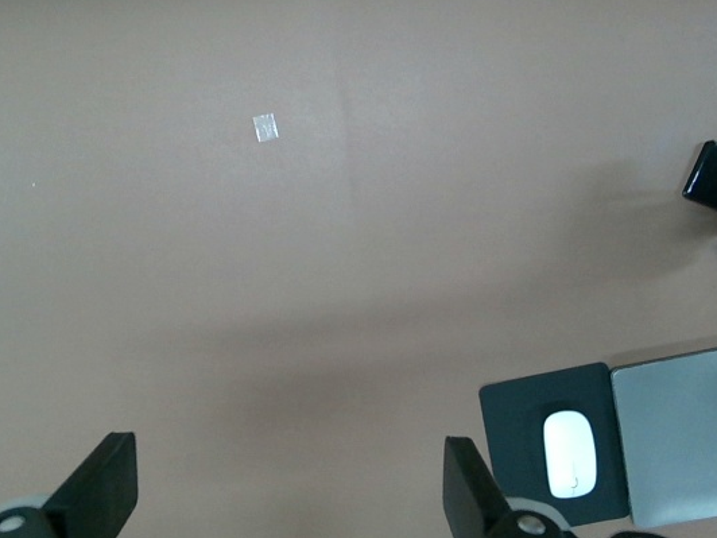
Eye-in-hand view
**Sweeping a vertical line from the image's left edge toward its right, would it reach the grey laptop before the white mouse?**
No.

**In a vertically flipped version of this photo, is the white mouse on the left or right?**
Right.

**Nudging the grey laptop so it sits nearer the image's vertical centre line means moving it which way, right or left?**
Left.

